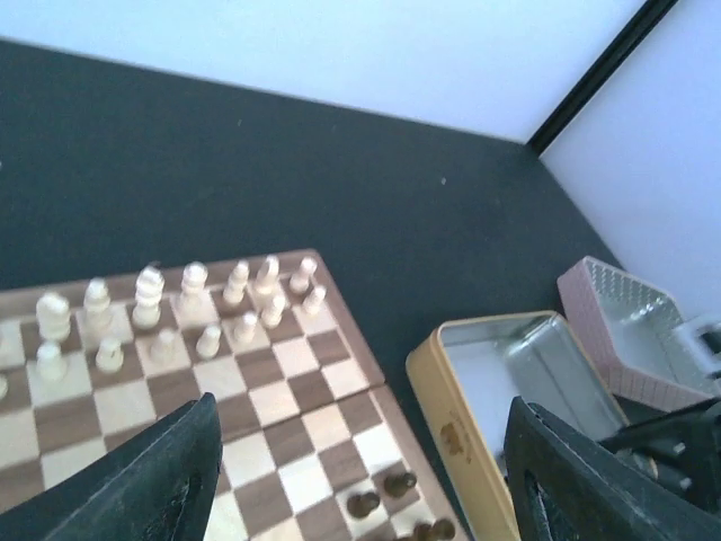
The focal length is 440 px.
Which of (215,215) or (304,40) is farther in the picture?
(304,40)

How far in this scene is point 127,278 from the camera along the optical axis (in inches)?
13.01

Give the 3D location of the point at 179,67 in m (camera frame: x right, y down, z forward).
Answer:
(-0.236, -0.268, 0.567)

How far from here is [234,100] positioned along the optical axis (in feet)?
1.85

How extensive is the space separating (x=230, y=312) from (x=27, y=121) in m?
0.28

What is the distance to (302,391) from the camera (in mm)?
332

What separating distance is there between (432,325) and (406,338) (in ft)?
0.13

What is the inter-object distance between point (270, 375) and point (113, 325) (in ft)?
0.38

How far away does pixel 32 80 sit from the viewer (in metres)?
0.44

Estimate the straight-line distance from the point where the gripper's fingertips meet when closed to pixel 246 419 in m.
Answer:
0.23

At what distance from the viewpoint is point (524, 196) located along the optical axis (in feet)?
2.42

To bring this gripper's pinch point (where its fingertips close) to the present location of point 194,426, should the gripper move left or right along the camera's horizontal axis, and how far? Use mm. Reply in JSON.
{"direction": "left", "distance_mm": 32}

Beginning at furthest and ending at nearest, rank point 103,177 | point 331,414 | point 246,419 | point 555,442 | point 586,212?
point 586,212, point 103,177, point 331,414, point 246,419, point 555,442

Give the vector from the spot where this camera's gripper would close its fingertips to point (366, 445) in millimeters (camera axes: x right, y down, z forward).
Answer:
(3, 95, 232)

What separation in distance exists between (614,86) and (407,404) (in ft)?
2.41

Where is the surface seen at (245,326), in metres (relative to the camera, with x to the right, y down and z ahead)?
(-0.085, 0.038, 0.323)

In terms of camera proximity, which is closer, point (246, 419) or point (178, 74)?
point (246, 419)

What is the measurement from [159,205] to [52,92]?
175 millimetres

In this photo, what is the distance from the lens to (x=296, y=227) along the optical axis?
469 millimetres

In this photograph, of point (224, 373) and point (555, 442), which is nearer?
point (555, 442)

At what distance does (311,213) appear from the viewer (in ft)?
1.61

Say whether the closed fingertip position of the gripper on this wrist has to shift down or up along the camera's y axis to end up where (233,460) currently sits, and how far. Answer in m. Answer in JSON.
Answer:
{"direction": "down", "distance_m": 0.087}

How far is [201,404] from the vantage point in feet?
0.29

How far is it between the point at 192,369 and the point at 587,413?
1.281ft

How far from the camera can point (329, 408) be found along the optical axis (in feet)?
1.09

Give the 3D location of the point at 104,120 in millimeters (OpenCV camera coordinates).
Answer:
(-265, -158, 449)

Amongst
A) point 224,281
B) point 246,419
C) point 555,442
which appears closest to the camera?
point 555,442
